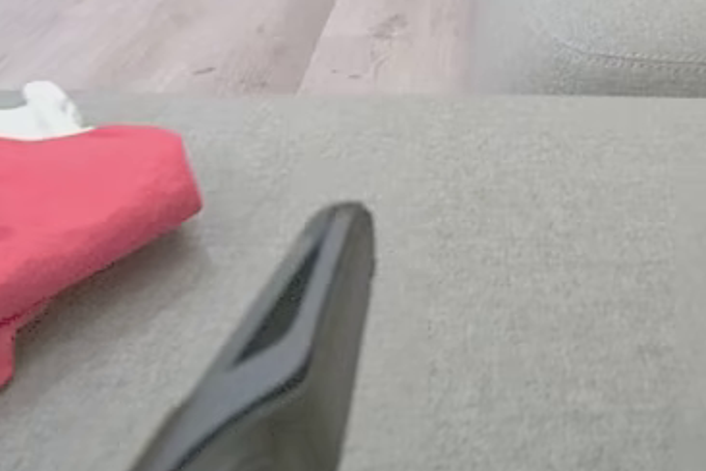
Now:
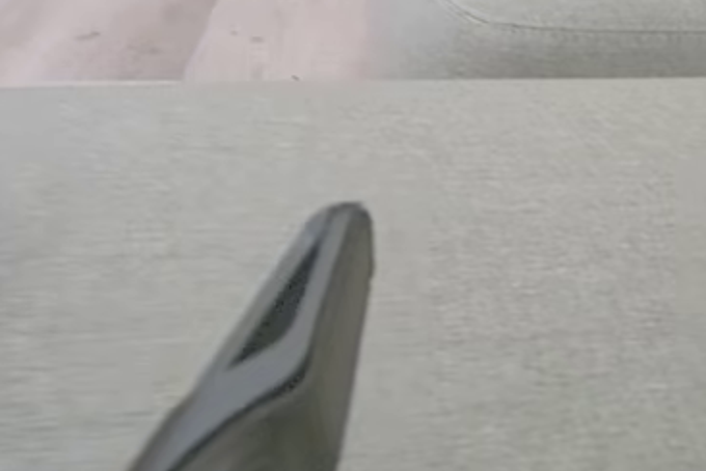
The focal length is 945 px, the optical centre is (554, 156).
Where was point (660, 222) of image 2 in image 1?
out of view
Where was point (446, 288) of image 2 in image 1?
[576, 231]
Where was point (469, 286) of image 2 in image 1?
[593, 230]
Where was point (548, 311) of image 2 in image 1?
[654, 248]
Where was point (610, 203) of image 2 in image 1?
[698, 180]
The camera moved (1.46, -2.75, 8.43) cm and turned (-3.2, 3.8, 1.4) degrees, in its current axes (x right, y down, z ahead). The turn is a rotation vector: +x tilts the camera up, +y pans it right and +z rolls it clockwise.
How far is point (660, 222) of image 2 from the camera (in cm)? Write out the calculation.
Match in image 1: out of view, so can't triangulate
Depth by eye ≈ 28.7 cm
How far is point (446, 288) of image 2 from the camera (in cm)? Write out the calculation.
Match in image 1: (576, 231)
Lens distortion: small
Corrected for the turn = (576, 231) rotated by (3.2, -3.8, -1.4) degrees = (514, 178)
Shift in y = 178 − 288 = -110 px
Pixels from centre = 178 − 156 = 22 px
Depth = (focal length × move down − pixels from centre × move ahead) ÷ shift = (945 × (-2.75) − 22 × 8.43) ÷ (-110) = (-2598.75 − 185.46) ÷ (-110) = -2784.21 ÷ (-110) = 25.3 cm
